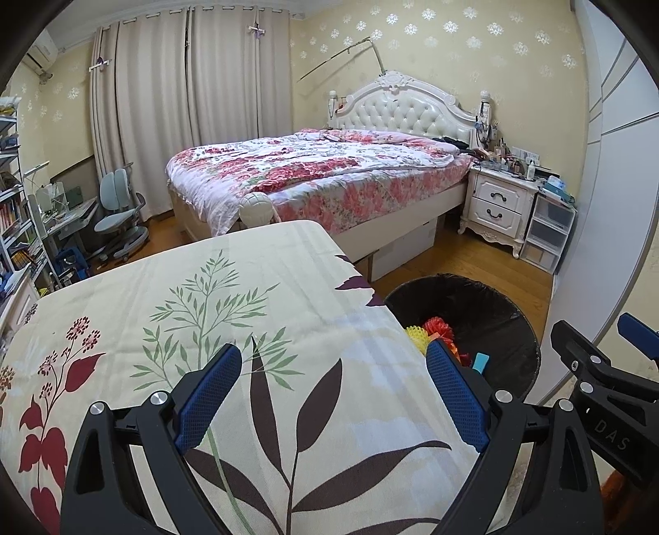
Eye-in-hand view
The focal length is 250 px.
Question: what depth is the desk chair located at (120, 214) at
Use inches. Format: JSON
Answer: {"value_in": 66.1}

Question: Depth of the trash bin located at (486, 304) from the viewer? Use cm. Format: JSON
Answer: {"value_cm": 40.4}

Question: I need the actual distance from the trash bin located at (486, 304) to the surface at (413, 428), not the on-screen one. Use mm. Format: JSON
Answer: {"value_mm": 332}

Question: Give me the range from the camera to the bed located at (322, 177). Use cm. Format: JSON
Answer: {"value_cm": 82.5}

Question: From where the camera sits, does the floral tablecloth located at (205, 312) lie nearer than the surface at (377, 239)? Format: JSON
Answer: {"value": true}

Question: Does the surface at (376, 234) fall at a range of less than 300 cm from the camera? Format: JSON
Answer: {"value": true}

